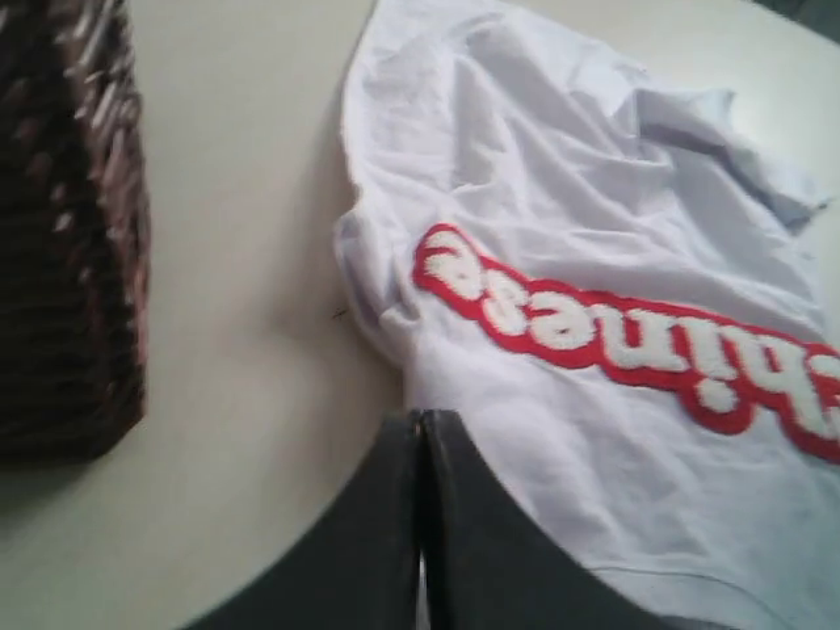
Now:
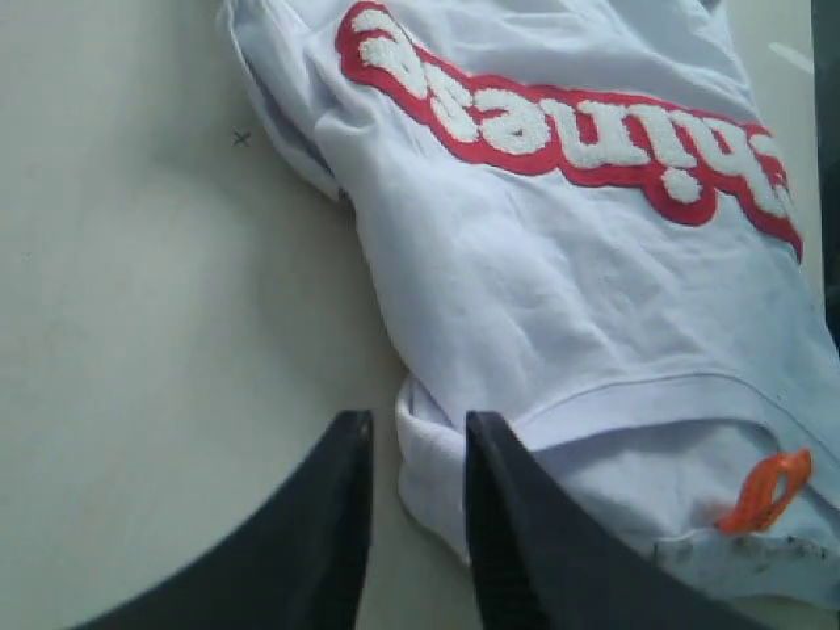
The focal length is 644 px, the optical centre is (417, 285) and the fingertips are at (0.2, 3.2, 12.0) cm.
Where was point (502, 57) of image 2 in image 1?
[563, 266]
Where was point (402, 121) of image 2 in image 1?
[446, 318]
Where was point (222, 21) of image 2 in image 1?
[332, 235]
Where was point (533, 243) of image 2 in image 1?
[557, 428]
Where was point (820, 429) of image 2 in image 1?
out of view
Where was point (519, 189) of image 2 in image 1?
[553, 379]
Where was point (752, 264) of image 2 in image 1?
[782, 480]
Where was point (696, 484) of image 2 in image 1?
out of view
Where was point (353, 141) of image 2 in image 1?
[404, 330]
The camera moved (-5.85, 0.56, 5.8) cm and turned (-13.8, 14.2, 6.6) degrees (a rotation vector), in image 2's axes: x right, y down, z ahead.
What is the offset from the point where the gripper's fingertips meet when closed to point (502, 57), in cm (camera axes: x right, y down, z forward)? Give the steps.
In image 1: (563, 266)
Lens distortion: small
With the camera's turn undone = (563, 266) rotated by (13.8, -14.2, -6.6) degrees = (391, 101)
Shift in x = 391 - 502 = -111 px
Pixels from centre = 391 - 417 = -26 px
Depth = (focal length × move right - pixels from centre × move ahead) / shift = (644 × (-5.85) - (-26) × 5.8) / (-111) = (-3767.4 - (-150.8)) / (-111) = -3616.6 / (-111) = 32.6 cm
Right of the camera = (x - centre x) × depth / focal length = (502 - 417) × 32.6 / 644 = 4.3 cm
Down from the camera = (y - centre y) × depth / focal length = (57 - 285) × 32.6 / 644 = -11.5 cm
Offset = (right, down, depth) - fingertips = (4.3, -11.5, 32.6) - (0.2, 3.2, 12.0) = (4.1, -14.7, 20.6) cm
Is that point where the fingertips would close? no
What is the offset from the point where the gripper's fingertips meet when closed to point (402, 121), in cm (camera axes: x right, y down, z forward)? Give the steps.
In image 1: (446, 318)
Lens distortion: small
With the camera's turn undone = (446, 318) rotated by (13.8, -14.2, -6.6) degrees = (278, 166)
Shift in x = 278 - 402 = -124 px
Pixels from centre = 278 - 417 = -139 px
Depth = (focal length × move right - pixels from centre × move ahead) / shift = (644 × (-5.85) - (-139) × 5.8) / (-124) = (-3767.4 - (-806.2)) / (-124) = -2961.2 / (-124) = 23.9 cm
Right of the camera = (x - centre x) × depth / focal length = (402 - 417) × 23.9 / 644 = -0.6 cm
Down from the camera = (y - centre y) × depth / focal length = (121 - 285) × 23.9 / 644 = -6.1 cm
Offset = (right, down, depth) - fingertips = (-0.6, -6.1, 23.9) - (0.2, 3.2, 12.0) = (-0.8, -9.3, 11.9) cm
Is that point where the fingertips would close? no
